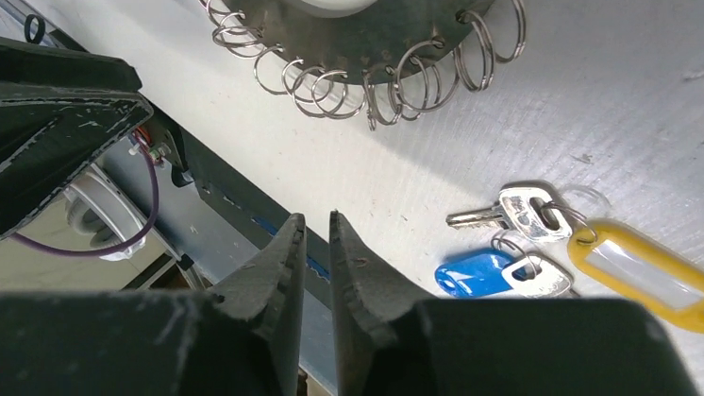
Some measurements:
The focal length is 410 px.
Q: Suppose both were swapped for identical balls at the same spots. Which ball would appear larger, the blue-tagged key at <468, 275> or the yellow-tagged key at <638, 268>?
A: The yellow-tagged key
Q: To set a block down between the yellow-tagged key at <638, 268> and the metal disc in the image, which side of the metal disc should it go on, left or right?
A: Right
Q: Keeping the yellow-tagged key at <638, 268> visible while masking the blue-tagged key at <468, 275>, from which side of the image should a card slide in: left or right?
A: Left
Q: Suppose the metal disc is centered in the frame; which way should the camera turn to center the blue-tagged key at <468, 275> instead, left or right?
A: Right
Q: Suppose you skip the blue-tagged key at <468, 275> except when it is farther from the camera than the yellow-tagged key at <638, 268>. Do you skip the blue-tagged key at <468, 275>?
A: No
